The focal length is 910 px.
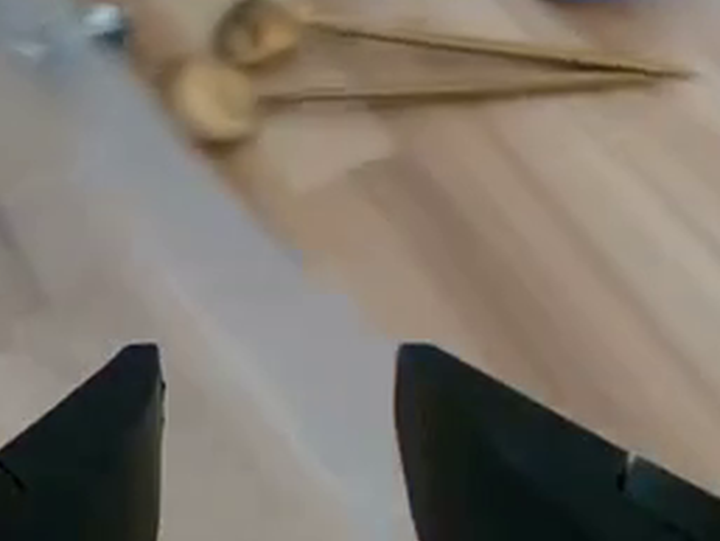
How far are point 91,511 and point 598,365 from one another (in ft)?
0.86

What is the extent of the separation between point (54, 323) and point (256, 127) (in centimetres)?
10.7

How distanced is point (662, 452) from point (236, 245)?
15.0cm

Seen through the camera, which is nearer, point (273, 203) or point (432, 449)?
point (432, 449)

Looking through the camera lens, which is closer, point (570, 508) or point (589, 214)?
point (570, 508)

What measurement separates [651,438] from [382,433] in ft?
0.27

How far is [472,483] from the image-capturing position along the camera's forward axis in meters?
0.09

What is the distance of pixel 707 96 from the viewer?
366 mm

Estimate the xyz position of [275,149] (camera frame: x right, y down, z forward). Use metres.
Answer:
(-0.032, -0.045, 0.340)

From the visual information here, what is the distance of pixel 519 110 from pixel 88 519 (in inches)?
12.39

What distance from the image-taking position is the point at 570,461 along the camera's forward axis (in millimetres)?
80

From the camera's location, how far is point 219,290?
31.0cm

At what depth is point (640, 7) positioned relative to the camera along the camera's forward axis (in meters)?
0.38

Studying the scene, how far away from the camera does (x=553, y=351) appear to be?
31.0cm

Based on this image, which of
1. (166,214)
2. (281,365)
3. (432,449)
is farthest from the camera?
(166,214)

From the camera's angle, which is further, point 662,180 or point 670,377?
point 662,180

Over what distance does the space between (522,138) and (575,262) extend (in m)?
0.05

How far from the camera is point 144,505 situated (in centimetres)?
8.4

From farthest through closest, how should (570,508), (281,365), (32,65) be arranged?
(32,65) → (281,365) → (570,508)

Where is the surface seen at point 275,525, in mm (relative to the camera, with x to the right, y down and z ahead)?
(-26, 76, 274)

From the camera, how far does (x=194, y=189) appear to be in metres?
0.33

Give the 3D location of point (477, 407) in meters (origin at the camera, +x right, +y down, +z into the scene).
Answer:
(0.011, 0.013, 0.091)

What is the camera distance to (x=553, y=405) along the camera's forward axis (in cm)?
30.1
